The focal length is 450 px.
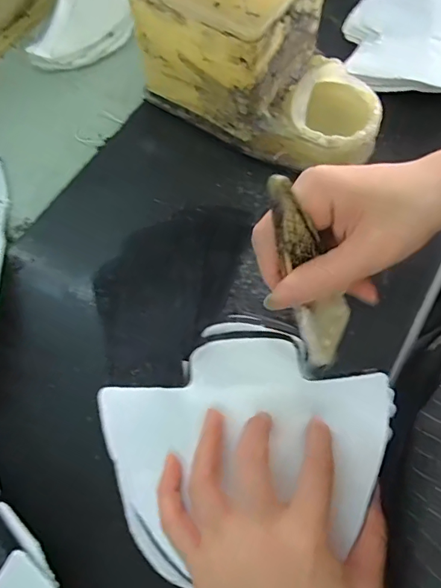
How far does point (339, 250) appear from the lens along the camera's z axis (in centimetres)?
21.9

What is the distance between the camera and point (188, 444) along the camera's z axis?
11.08 inches

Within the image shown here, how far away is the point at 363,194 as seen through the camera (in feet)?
0.711

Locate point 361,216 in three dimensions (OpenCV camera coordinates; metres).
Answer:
(0.069, -0.038, 0.216)

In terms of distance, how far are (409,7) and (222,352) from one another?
0.394 metres

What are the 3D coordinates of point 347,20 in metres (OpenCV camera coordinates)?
(0.131, -0.280, 0.439)

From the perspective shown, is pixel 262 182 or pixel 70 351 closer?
pixel 70 351

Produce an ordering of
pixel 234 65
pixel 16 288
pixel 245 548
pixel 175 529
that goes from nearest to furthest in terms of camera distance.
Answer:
pixel 245 548
pixel 175 529
pixel 234 65
pixel 16 288

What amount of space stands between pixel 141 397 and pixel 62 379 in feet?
0.213

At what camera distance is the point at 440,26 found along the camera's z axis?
41.1cm

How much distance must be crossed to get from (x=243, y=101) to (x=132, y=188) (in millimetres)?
118

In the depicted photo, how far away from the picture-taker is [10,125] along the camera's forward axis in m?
0.436

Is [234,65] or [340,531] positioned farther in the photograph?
[234,65]

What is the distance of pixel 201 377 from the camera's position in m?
0.295

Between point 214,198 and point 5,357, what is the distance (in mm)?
197

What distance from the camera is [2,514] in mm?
270

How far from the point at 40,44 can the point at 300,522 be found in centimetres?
49.4

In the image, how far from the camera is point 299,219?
218 mm

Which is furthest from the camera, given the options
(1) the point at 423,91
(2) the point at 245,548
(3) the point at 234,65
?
(1) the point at 423,91

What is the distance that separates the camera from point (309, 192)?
21.7 cm

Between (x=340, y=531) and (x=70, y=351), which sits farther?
(x=70, y=351)

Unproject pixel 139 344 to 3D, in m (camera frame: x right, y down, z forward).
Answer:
(-0.056, 0.034, 0.313)

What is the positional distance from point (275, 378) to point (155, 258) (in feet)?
0.415
